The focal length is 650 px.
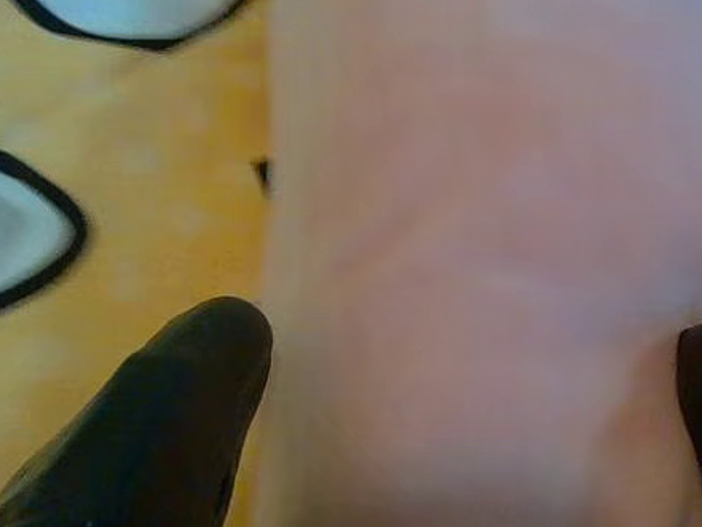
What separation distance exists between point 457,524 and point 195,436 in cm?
3.3

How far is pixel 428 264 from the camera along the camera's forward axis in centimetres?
9.7

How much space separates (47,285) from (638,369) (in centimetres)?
14.2

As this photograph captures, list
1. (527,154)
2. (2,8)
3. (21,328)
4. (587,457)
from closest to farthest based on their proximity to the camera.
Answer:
(587,457)
(527,154)
(21,328)
(2,8)

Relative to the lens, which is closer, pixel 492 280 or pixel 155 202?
pixel 492 280

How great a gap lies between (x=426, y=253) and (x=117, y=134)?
13.9 centimetres

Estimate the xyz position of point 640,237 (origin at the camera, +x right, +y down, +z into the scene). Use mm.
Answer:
(46, -4, 100)

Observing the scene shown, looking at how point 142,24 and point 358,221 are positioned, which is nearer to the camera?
point 358,221

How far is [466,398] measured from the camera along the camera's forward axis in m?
0.09

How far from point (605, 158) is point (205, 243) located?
0.402 ft

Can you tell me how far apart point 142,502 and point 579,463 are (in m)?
0.05

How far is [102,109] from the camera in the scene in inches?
8.19

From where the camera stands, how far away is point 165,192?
0.20 metres

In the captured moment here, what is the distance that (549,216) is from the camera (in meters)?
0.10

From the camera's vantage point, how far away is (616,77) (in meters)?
0.12

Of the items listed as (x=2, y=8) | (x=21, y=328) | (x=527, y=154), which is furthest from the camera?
(x=2, y=8)

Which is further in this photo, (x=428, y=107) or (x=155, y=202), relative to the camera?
(x=155, y=202)

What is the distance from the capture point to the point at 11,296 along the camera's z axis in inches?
6.54

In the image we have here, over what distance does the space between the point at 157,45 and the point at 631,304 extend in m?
0.19

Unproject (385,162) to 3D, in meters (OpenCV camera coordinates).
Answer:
(0.006, -0.017, 0.109)

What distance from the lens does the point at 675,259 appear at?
10.0 centimetres

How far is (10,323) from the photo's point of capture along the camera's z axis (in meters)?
0.16

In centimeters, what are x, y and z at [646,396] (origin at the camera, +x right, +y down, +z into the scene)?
(4.3, 1.9, 9.0)
